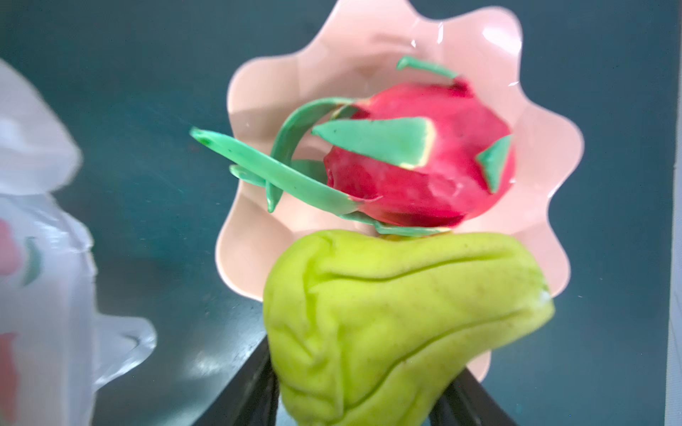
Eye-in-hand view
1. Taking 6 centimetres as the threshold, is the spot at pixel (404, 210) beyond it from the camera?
yes
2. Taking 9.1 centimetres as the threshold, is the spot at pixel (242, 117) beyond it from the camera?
yes
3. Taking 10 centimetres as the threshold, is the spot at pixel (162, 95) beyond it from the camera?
yes
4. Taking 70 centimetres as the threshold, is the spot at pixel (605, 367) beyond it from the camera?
no
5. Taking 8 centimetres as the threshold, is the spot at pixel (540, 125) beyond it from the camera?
yes
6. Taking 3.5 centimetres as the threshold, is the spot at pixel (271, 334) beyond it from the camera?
yes
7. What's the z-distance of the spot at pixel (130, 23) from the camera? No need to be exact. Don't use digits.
eighteen centimetres
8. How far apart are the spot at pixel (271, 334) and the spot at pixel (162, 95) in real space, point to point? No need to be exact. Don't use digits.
twenty centimetres
